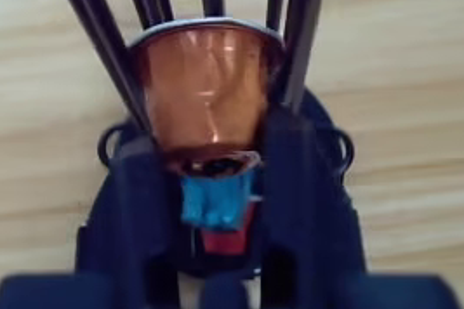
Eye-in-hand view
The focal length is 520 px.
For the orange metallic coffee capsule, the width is 2.6 cm.
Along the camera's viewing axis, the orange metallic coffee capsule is 10.7 cm out.
